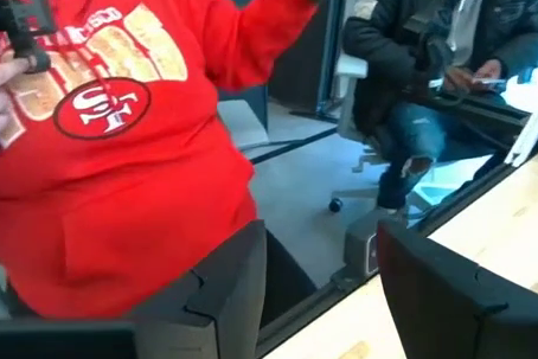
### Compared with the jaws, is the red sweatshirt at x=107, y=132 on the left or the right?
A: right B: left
B

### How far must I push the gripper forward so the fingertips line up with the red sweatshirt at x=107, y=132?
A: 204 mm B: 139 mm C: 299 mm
C

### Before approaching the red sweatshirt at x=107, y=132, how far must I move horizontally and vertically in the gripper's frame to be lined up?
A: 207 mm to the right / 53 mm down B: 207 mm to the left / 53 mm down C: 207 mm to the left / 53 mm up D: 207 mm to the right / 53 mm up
B

